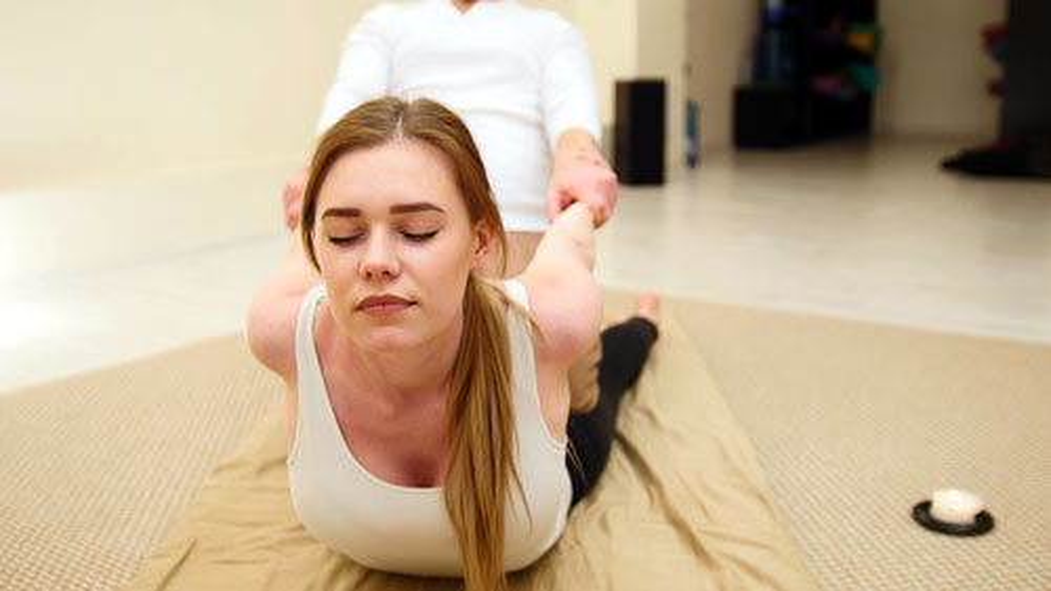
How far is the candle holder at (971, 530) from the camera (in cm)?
143.8
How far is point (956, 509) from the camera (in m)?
1.443
